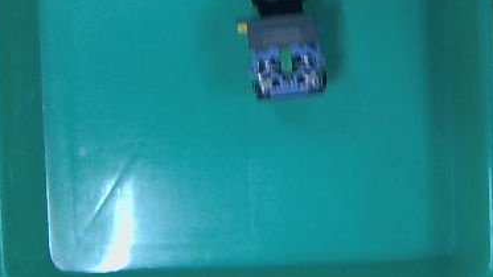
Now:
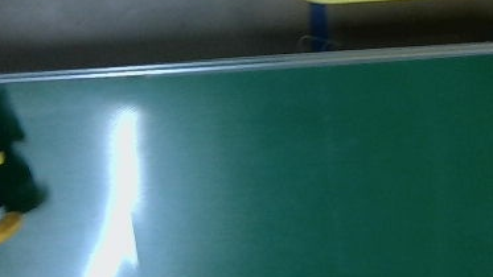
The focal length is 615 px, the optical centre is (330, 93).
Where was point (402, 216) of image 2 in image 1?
out of view
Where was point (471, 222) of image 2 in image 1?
out of view
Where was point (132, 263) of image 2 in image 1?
out of view
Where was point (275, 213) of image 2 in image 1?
out of view
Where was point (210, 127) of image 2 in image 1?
out of view
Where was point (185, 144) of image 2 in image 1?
out of view
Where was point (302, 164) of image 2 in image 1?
out of view
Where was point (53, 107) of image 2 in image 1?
out of view
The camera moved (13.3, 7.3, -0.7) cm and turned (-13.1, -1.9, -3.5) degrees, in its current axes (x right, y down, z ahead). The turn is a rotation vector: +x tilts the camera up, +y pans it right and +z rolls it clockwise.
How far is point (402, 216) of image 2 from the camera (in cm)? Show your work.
In image 1: out of view, so can't triangulate
Depth by eye ≈ 31.8 cm
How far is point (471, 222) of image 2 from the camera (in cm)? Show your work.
In image 1: out of view, so can't triangulate
Depth by eye ≈ 31.7 cm
